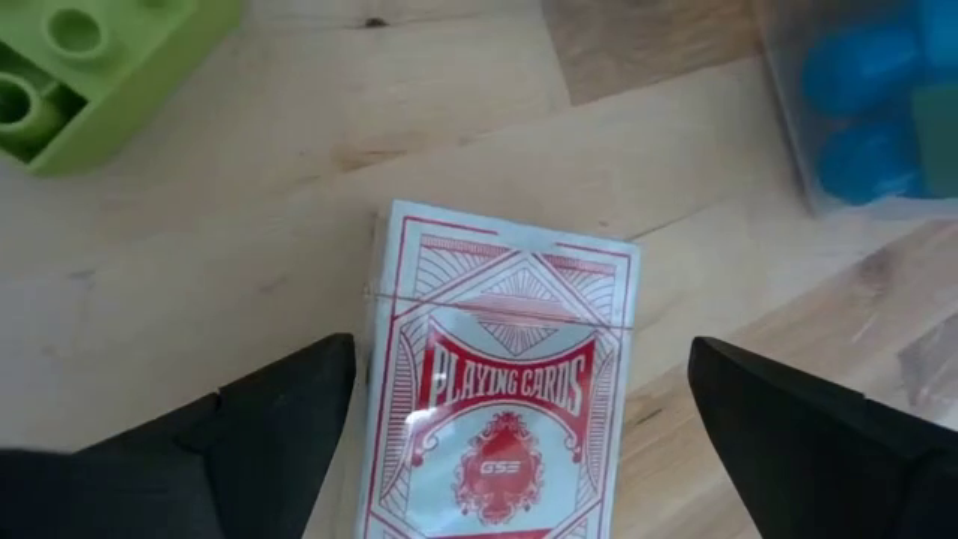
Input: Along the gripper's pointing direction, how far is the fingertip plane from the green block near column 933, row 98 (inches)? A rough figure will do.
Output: The green block near column 933, row 98: 2in.
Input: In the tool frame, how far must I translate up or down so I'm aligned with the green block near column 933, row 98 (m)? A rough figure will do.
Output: Move 0.05m up.
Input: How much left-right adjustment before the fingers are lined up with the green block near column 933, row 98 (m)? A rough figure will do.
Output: Close to 0.12m right.
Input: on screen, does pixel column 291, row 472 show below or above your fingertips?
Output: Pixel column 291, row 472 appears below the fingertips in the frame.
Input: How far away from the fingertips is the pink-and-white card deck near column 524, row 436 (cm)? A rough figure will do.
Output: I estimate 2cm.
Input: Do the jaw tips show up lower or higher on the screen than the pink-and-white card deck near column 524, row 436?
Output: The jaw tips are higher in the picture.
